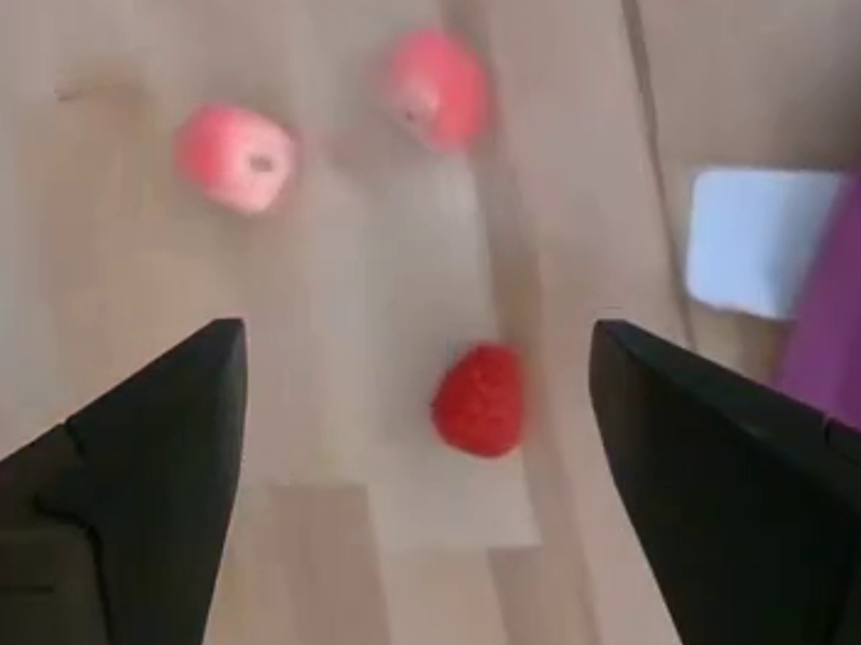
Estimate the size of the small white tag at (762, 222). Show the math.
Real size ≈ 3.5 cm
Opposite edges: (752, 316), (768, 167)
Apparent size = √((768 - 752)² + (316 - 167)²) = 150 px
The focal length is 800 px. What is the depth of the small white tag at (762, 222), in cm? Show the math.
Distance from the camera = focal length · real size / apparent size = 800 · 3.5 / 150 = 18.7 cm
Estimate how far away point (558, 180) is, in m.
0.20
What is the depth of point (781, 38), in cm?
18.4
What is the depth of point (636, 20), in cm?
19.3
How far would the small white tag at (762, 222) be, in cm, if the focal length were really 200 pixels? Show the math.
Distance from the camera = focal length · real size / apparent size = 200 · 3.5 / 150 = 4.7 cm
